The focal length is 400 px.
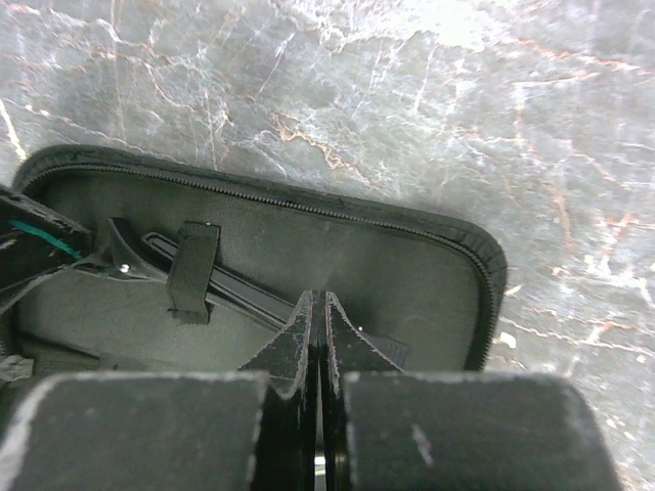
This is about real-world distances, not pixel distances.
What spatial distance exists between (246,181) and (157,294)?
0.065m

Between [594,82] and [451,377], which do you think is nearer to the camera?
[451,377]

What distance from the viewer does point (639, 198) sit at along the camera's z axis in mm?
178

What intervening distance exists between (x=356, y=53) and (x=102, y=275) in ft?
0.472

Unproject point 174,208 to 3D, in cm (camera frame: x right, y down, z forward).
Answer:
(-6.5, -1.6, 17.1)

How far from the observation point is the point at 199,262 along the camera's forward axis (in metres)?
0.170

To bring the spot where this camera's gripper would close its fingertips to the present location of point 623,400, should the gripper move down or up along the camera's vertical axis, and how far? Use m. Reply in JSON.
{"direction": "down", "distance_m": 0.051}

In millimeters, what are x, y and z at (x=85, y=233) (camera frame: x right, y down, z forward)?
(-98, -5, 161)

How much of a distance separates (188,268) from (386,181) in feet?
0.304

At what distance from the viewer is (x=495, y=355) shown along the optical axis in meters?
0.182

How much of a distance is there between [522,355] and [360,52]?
15.4cm

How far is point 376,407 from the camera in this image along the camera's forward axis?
0.035 metres

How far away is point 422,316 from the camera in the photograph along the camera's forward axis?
0.181 meters

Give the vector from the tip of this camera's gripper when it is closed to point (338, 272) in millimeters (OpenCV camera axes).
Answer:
(8, -9, 29)

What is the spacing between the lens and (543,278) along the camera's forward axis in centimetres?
18.0

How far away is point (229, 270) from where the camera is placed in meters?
0.176

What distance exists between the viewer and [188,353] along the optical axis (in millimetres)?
180

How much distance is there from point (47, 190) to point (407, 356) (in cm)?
17.3

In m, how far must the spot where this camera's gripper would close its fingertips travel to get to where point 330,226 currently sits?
0.040

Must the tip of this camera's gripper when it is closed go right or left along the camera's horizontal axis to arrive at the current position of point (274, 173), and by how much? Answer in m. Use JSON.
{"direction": "left", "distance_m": 0.020}

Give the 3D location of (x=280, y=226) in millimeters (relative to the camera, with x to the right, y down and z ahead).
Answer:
(-19, -9, 175)

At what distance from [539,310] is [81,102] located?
223mm

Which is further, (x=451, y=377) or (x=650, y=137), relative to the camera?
(x=650, y=137)

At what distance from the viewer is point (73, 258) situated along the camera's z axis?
159 mm

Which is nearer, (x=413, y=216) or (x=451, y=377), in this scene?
(x=451, y=377)
